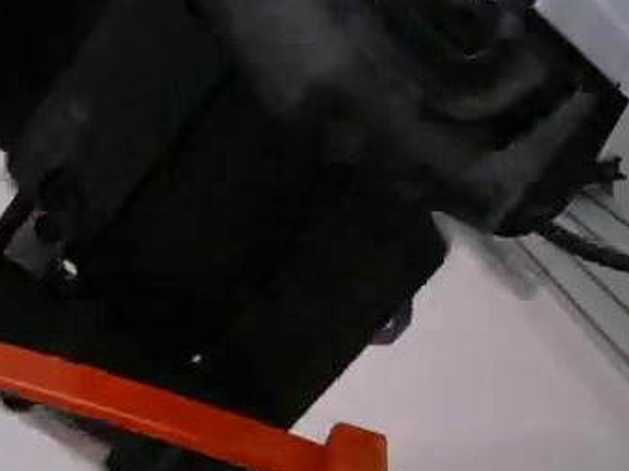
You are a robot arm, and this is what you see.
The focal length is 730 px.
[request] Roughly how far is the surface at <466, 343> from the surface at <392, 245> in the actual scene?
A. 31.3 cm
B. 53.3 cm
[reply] B
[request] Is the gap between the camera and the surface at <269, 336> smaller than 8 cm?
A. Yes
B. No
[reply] B
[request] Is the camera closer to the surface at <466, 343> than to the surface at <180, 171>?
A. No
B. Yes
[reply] A
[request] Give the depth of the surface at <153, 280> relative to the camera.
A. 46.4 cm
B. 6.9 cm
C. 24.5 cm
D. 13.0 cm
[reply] D
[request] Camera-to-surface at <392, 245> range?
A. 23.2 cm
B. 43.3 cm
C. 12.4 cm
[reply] C
